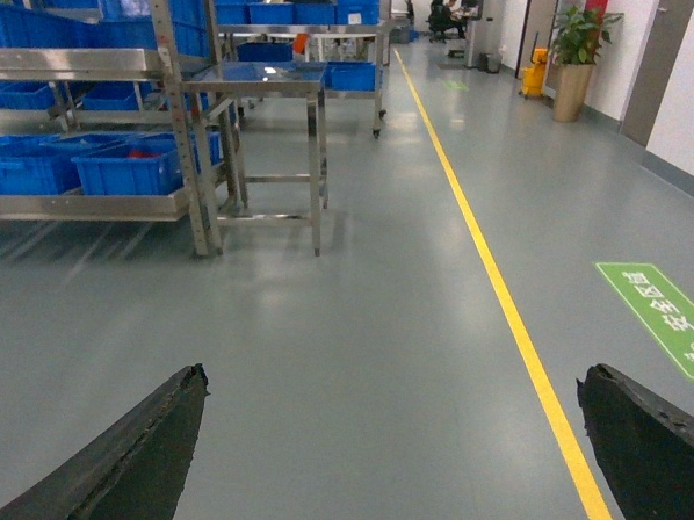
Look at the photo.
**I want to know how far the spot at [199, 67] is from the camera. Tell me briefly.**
Approximately 208 cm.

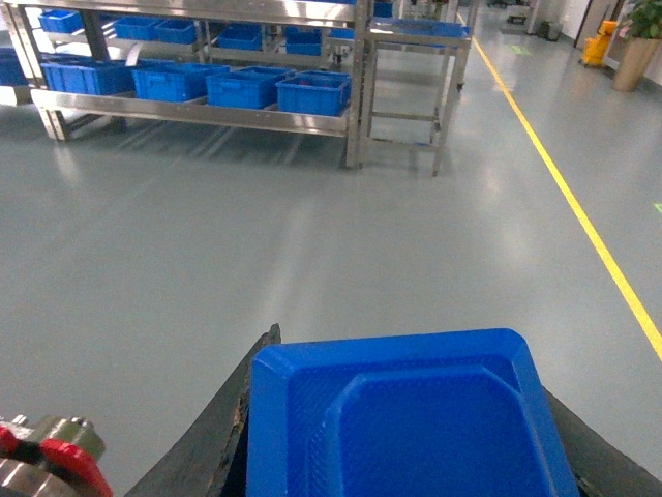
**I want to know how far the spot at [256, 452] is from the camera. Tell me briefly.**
Approximately 6 cm.

